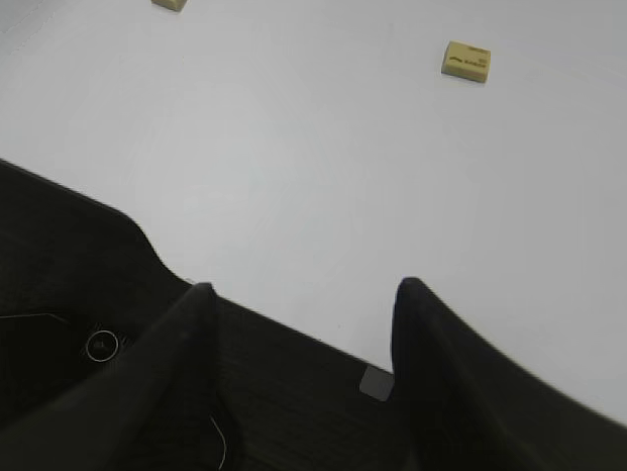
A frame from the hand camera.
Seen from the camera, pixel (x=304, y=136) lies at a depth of 345mm.
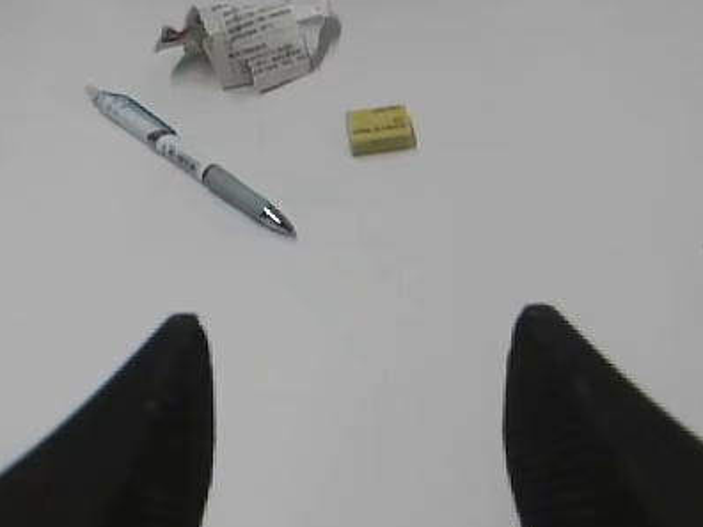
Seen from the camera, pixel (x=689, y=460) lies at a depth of 83mm.
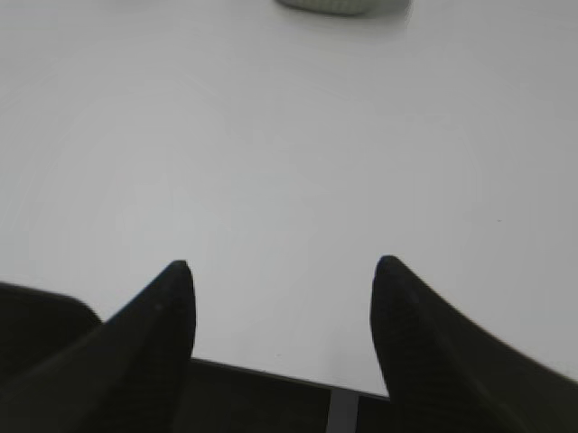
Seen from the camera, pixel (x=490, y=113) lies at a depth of 446mm.
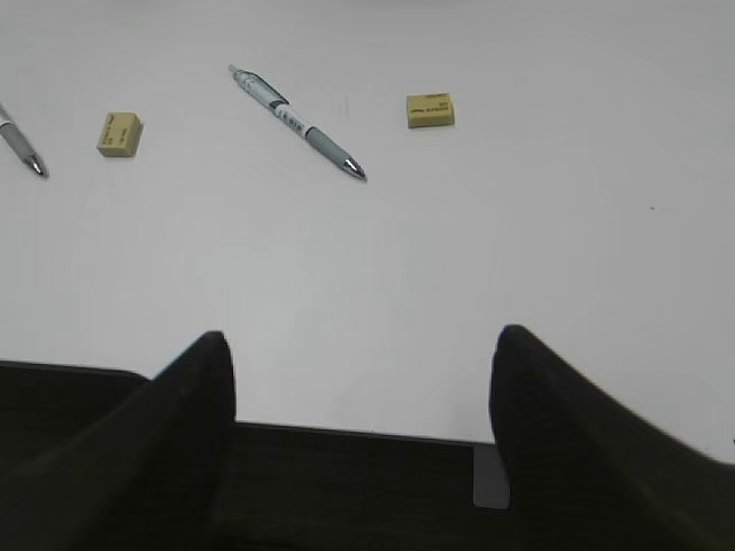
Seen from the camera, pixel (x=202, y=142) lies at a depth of 414mm.
